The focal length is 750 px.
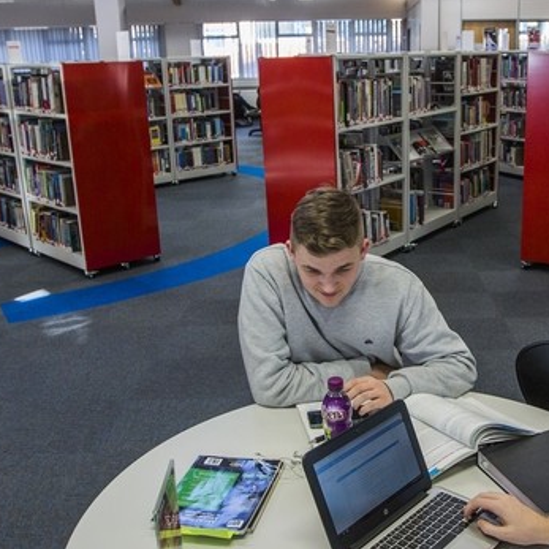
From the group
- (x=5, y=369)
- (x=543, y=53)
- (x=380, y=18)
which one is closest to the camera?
(x=5, y=369)

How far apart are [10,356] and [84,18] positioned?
1434 centimetres

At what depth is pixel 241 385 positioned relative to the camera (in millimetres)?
4313

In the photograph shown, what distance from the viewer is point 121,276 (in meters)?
6.66

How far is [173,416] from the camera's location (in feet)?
13.1

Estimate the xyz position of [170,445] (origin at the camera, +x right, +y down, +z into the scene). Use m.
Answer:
(-0.27, 0.45, 2.03)

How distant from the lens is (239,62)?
57.9 ft

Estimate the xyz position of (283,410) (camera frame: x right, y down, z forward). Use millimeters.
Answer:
(32, 390, 2172)

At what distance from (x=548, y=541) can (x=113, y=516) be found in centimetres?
95

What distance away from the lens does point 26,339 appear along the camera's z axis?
207 inches

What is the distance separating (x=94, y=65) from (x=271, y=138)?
153cm

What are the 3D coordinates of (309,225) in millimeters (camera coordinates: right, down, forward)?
(102, -139, 2118)

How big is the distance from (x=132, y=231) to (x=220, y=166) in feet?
17.1

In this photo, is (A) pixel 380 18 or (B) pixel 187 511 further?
(A) pixel 380 18

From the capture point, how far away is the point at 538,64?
577 centimetres

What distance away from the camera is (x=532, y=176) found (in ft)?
19.7

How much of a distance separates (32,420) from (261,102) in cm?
316

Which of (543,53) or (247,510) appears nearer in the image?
(247,510)

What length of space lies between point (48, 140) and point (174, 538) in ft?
19.3

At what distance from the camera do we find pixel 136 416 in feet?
13.2

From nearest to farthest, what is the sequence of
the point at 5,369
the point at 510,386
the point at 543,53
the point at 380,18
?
1. the point at 510,386
2. the point at 5,369
3. the point at 543,53
4. the point at 380,18

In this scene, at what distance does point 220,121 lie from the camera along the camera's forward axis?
11.8 meters

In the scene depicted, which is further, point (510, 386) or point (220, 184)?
point (220, 184)
